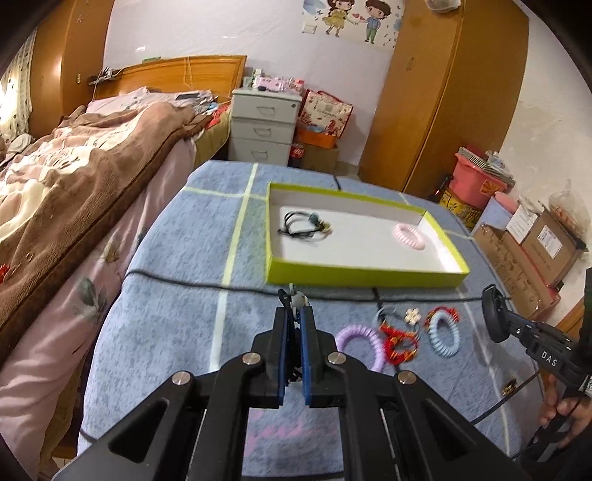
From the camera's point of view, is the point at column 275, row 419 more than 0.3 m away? No.
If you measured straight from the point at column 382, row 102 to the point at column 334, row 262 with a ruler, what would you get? 1.681 m.
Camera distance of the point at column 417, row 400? 0.049 m.
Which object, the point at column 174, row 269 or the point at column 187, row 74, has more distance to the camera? The point at column 187, row 74.
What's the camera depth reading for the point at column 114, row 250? 0.366 m.
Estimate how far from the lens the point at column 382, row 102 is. 1.318 m.
